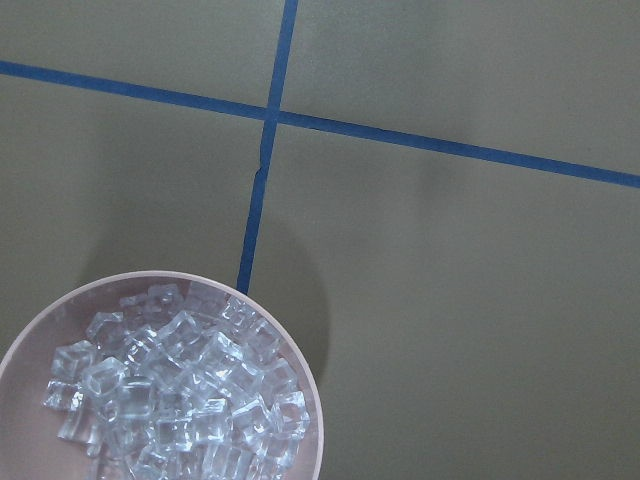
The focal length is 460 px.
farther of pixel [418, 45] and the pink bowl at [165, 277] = pixel [418, 45]
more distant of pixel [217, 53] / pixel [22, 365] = pixel [217, 53]
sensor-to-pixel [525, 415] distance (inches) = 15.2
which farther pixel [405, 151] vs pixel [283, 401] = pixel [405, 151]
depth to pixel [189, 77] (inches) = 14.4
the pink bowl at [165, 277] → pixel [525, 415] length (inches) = 12.3
